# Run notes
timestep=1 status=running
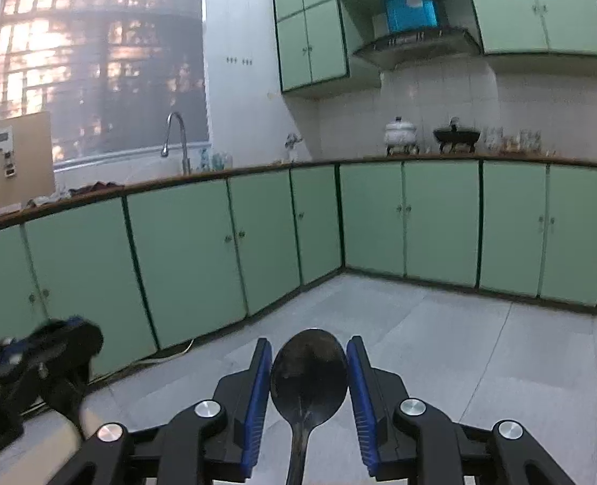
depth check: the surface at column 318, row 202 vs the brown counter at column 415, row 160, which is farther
The surface at column 318, row 202.
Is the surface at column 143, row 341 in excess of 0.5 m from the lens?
yes
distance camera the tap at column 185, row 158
That's 1.74 m.
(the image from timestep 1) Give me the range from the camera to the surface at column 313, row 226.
2.00 m from the camera.
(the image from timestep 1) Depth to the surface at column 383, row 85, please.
I'd estimate 2.27 m.
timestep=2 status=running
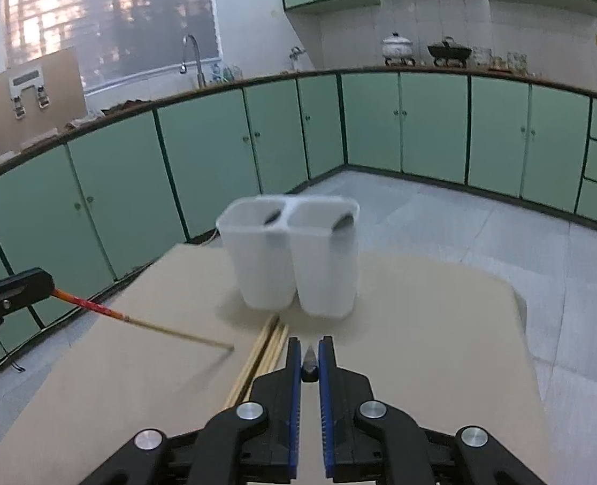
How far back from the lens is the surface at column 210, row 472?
About 0.05 m.
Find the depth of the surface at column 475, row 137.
Close to 1.67 m.
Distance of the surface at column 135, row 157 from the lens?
I'd say 1.29 m.
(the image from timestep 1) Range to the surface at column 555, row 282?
Around 1.30 m.
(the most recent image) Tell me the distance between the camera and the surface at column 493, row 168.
1.68 m or so.
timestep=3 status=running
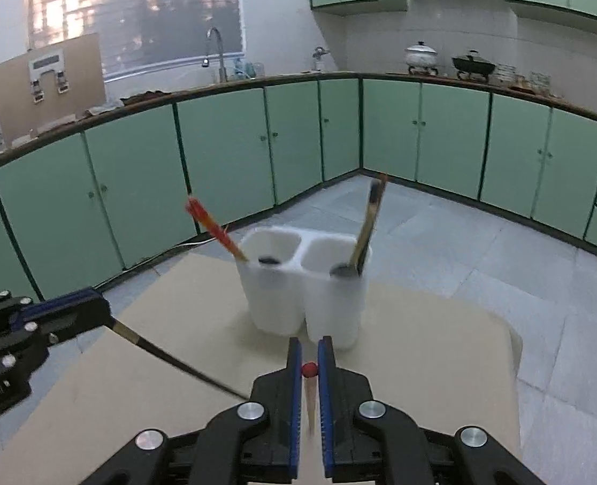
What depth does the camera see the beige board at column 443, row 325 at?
Looks like 0.40 m.
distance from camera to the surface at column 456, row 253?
I'd estimate 1.45 m.
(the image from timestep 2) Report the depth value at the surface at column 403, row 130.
The surface at column 403, row 130 sits about 2.00 m away.
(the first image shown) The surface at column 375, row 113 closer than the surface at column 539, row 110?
no
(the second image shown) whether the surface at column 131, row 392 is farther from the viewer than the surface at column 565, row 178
no
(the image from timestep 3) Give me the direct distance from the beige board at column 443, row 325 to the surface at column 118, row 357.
~0.45 m
